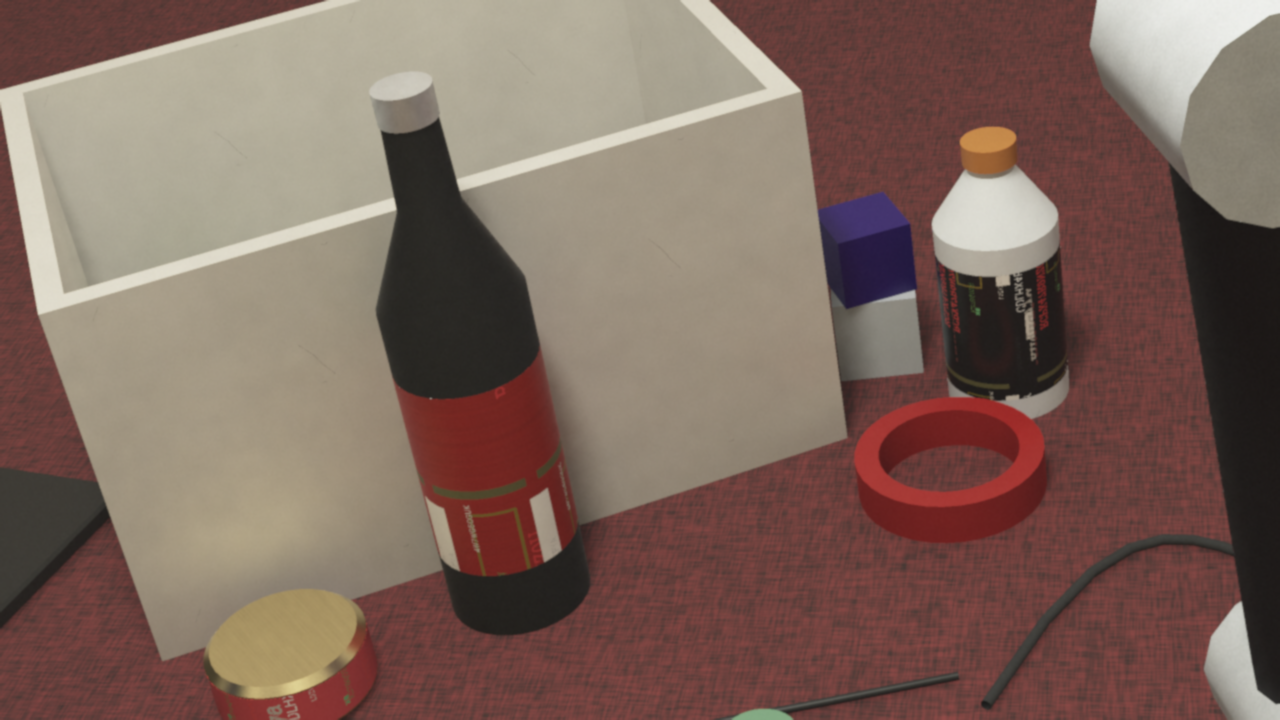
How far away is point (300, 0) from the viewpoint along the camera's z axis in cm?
195.7

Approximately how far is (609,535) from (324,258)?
233 mm

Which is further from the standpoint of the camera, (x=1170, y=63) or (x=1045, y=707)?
(x=1045, y=707)

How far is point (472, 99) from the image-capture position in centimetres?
139.1

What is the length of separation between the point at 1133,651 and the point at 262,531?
0.45 meters

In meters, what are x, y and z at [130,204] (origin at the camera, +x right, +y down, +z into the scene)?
(-0.315, -0.096, 1.352)

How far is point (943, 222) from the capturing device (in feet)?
3.92

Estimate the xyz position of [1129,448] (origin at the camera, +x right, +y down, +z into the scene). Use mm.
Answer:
(268, 48, 1196)

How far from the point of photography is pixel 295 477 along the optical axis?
1.15 meters

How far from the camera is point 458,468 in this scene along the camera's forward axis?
1.09 m

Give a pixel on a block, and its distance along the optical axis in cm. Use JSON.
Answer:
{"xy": [878, 337], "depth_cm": 128.0}

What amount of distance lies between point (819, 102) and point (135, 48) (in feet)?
2.16

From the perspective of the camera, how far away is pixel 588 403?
1181 mm

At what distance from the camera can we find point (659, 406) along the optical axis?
3.926 ft

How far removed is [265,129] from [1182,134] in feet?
2.87

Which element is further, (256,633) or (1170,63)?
(256,633)

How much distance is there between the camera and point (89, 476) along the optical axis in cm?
134.2

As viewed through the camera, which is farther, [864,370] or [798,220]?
[864,370]
